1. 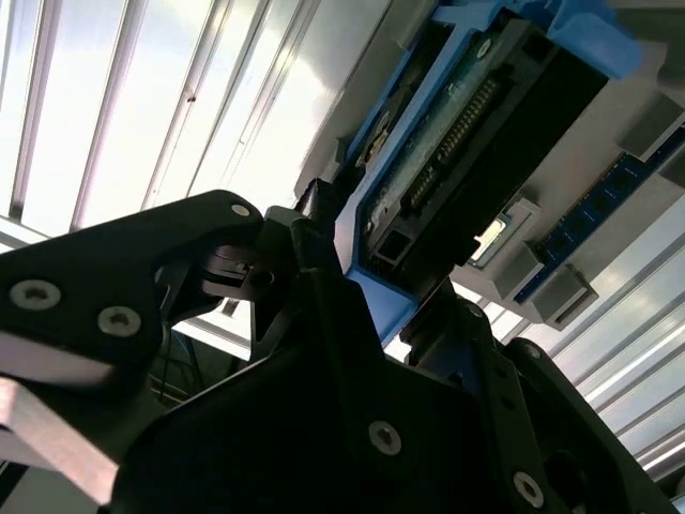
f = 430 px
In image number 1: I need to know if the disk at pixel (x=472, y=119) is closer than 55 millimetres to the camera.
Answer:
Nope
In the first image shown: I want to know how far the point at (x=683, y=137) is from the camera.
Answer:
213 millimetres
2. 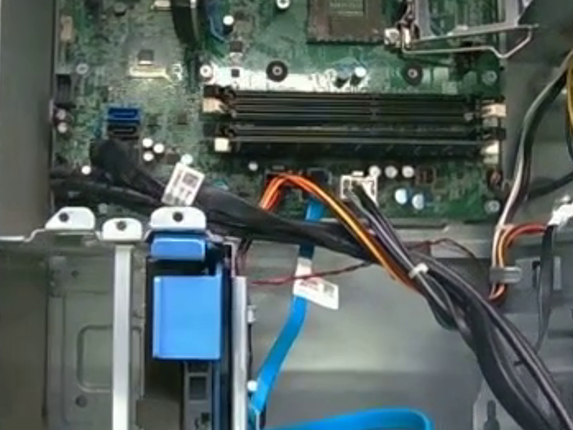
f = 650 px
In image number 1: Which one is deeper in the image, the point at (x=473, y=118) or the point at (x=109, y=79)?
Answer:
The point at (x=109, y=79)
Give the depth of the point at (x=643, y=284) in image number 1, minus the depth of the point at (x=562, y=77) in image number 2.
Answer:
-66 millimetres
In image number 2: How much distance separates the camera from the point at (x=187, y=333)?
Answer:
204 millimetres
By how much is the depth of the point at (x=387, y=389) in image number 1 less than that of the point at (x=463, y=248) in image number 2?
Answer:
288 millimetres
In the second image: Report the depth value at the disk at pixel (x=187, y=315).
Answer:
204 millimetres
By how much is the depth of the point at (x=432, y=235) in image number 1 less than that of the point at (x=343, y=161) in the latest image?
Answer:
240 millimetres
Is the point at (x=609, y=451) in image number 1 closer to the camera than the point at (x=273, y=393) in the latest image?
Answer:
Yep
